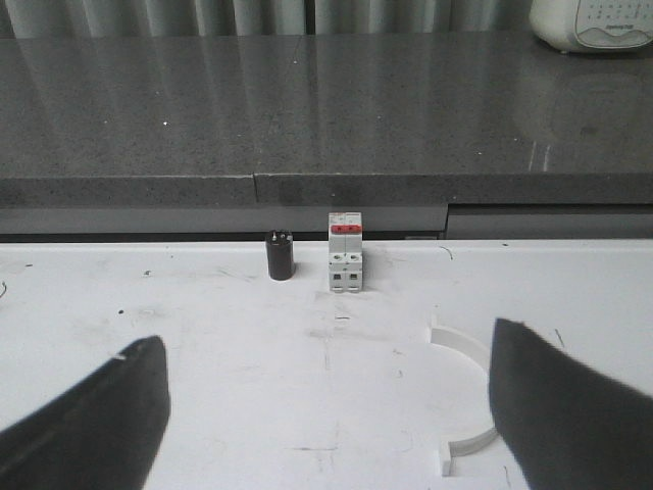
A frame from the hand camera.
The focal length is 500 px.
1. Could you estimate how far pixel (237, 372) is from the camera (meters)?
0.461 meters.
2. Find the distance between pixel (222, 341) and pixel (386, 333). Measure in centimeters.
It's about 16.0 centimeters.
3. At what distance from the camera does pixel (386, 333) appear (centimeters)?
Roughly 49.4 centimeters from the viewpoint.
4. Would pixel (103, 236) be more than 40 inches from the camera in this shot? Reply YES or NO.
NO
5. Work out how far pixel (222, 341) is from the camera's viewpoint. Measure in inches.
Its depth is about 19.4 inches.
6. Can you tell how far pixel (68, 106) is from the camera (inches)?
Its depth is about 29.8 inches.
